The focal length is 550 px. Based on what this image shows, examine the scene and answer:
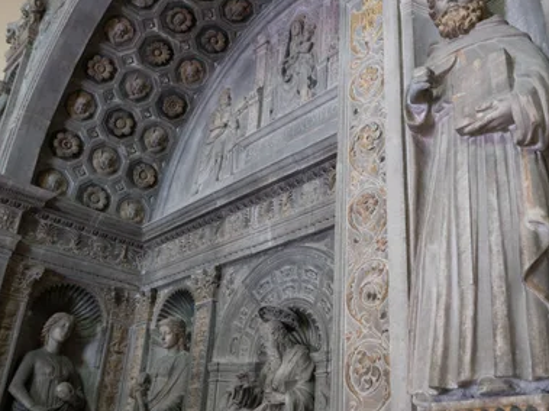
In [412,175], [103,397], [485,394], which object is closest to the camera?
[485,394]

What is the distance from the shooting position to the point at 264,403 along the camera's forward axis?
418cm

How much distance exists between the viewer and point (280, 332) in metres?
4.50

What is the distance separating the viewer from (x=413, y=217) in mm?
2369

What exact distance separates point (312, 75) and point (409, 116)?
3.41m

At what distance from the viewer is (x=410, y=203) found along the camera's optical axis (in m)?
2.40

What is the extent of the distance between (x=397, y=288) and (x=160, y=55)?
206 inches

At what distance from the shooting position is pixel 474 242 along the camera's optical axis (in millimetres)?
1937

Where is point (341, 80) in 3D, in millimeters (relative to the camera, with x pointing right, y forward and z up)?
(386, 3149, 719)

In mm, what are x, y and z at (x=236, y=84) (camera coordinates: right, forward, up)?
(-436, 6682, 1441)

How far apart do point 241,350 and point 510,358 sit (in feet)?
11.9

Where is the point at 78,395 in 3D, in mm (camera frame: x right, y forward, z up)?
(-1953, 5756, -1924)

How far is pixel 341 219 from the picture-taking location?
280cm

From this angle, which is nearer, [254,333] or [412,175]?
[412,175]

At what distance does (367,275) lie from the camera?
8.34ft

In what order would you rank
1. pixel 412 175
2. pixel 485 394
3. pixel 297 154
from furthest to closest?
pixel 297 154, pixel 412 175, pixel 485 394

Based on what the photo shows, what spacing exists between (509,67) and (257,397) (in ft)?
11.1

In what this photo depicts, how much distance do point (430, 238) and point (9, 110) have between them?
19.3ft

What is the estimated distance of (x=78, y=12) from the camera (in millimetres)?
6308

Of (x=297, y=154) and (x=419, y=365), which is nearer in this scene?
(x=419, y=365)

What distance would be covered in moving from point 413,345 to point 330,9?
459 cm

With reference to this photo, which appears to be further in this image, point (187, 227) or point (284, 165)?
point (187, 227)

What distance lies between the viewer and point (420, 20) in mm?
2820
